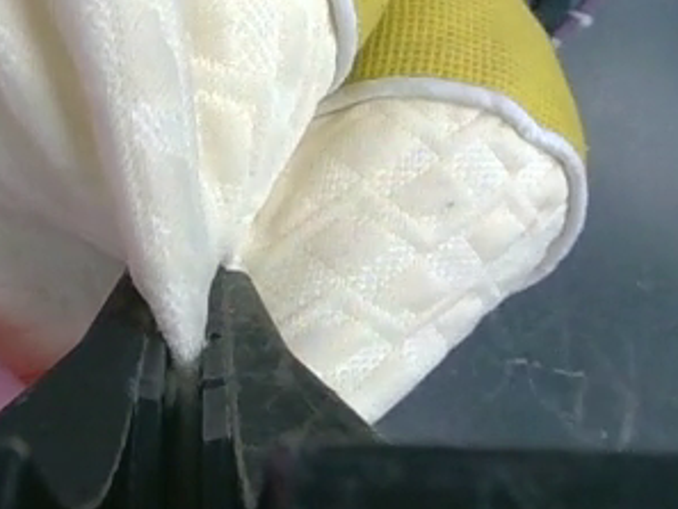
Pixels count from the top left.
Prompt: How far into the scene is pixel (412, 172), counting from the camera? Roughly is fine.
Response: around 16 centimeters

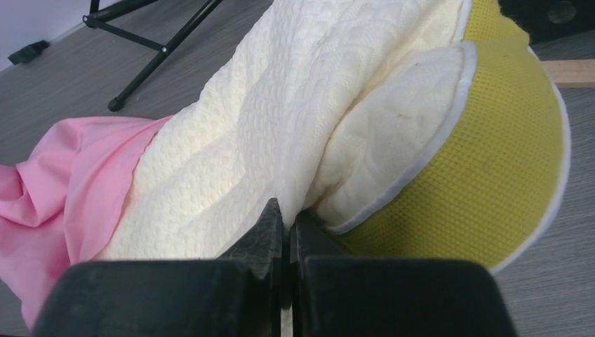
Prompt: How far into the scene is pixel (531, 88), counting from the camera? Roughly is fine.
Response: around 10 centimeters

